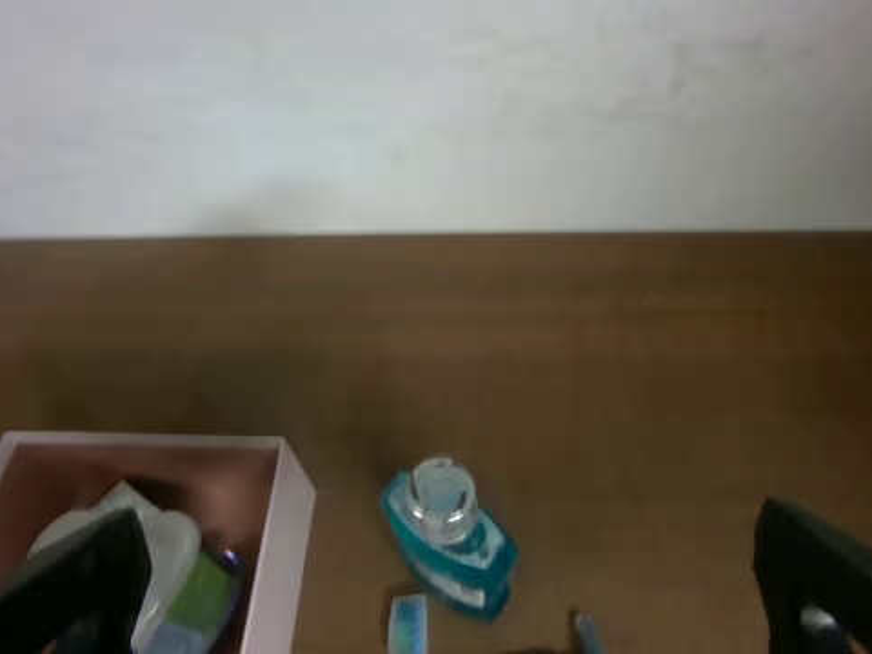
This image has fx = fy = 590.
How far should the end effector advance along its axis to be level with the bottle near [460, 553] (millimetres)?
141 mm
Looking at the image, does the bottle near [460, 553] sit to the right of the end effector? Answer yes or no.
yes
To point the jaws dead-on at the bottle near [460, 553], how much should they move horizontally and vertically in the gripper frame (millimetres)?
right: 14 mm; down: 146 mm
